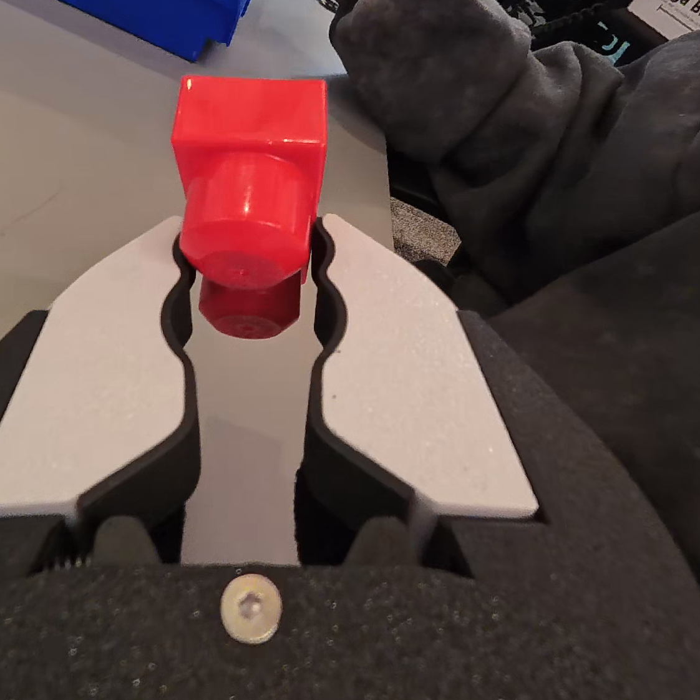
What distance separates the red mega block at 249,140 from the camera in inches? Round it. Reply in plain English.
Approximately 4 inches.
What distance separates point 561,319 from the camera in inches? Round it. Reply in plain English.
Approximately 15 inches.
What distance separates point 211,608 from the camera in inches? Round it. Reply in plain English.
Approximately 2 inches.
What distance separates point 68,413 from the camera in inches? Round it. Reply in plain English.
Approximately 3 inches.
